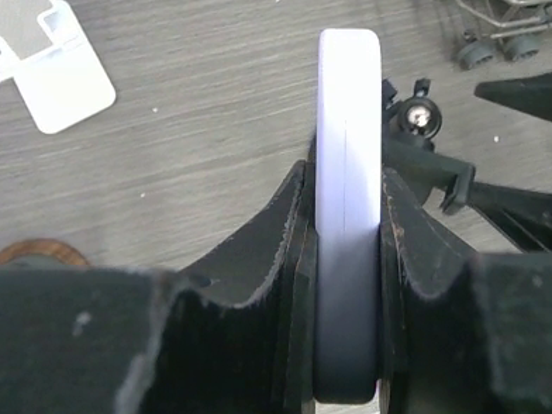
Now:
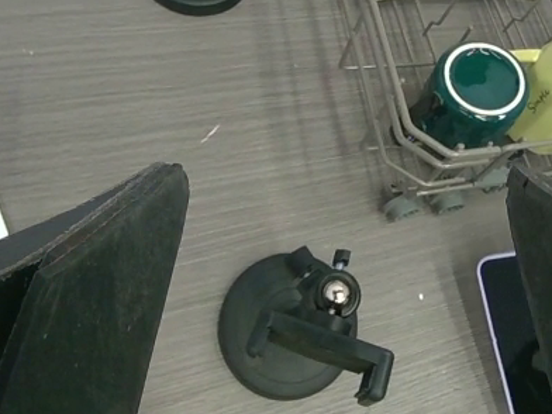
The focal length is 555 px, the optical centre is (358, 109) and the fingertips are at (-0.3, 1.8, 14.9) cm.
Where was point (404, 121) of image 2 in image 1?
out of view
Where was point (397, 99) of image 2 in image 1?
out of view
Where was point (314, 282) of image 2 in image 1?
[398, 109]
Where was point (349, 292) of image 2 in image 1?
[431, 116]
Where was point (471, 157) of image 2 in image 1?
out of view
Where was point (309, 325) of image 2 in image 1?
[395, 144]
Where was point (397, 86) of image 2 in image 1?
out of view
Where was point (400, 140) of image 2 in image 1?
out of view
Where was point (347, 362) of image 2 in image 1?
[434, 176]
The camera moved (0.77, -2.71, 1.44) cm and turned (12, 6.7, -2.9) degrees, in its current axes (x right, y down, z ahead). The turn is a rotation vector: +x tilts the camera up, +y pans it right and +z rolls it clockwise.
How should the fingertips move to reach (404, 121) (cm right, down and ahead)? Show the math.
Match in image 1: out of view, so can't triangulate
Depth ≈ 38.4 cm
Right of the camera = (x - centre x) * depth / focal length = (404 - 358) * 38.4 / 555 = 3.2 cm
Down from the camera = (y - centre y) * depth / focal length = (121 - 109) * 38.4 / 555 = 0.8 cm
Offset = (right, down, depth) - fingertips = (3.2, 0.8, 38.4) - (-0.3, 1.8, 14.9) = (3.5, -1.0, 23.5) cm
Between the fingers? no
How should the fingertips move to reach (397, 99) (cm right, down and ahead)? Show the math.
Match in image 1: out of view, so can't triangulate
Depth ≈ 39.2 cm
Right of the camera = (x - centre x) * depth / focal length = (397 - 358) * 39.2 / 555 = 2.8 cm
Down from the camera = (y - centre y) * depth / focal length = (99 - 109) * 39.2 / 555 = -0.7 cm
Offset = (right, down, depth) - fingertips = (2.8, -0.7, 39.2) - (-0.3, 1.8, 14.9) = (3.1, -2.5, 24.3) cm
Between the fingers? no
